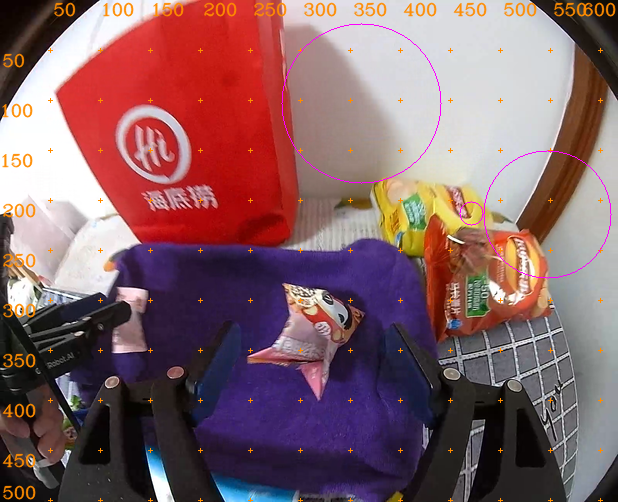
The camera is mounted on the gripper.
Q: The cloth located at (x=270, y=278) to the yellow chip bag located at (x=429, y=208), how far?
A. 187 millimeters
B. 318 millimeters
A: A
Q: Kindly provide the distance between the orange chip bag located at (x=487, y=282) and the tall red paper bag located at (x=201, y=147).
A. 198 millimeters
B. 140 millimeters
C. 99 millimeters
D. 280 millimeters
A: D
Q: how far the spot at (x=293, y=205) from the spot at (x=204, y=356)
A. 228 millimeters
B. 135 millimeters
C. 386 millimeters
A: A
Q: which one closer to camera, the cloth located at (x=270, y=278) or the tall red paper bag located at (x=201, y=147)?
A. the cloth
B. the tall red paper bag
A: B
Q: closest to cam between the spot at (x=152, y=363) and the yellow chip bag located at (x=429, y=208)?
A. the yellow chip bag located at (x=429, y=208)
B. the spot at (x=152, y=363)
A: B
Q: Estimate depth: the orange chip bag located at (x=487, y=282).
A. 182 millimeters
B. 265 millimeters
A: A
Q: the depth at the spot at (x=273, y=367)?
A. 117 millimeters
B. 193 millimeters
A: B
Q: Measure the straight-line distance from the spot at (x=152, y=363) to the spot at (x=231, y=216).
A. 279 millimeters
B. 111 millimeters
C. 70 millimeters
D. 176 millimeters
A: D
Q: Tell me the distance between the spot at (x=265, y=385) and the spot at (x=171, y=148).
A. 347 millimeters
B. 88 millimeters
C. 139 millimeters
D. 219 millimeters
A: D
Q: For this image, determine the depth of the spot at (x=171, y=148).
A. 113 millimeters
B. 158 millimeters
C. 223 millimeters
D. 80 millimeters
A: B
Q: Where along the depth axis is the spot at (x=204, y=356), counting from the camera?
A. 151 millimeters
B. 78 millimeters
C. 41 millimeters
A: B
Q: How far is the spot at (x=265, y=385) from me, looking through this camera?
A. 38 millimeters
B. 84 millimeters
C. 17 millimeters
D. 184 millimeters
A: D
